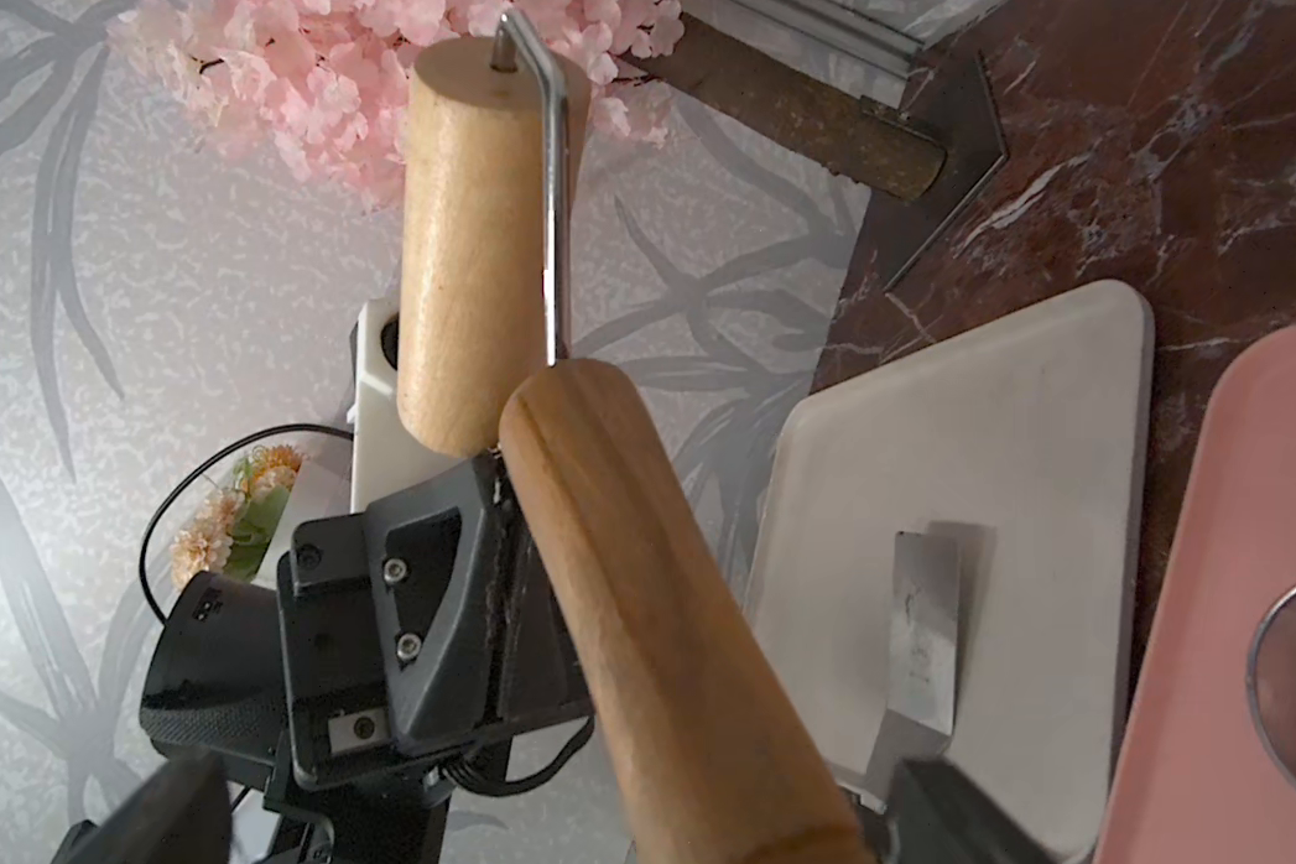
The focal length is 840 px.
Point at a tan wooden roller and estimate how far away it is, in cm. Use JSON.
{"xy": [688, 714], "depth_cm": 10.8}
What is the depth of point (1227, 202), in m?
0.40
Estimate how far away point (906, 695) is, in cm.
49.0
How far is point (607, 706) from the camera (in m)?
0.12
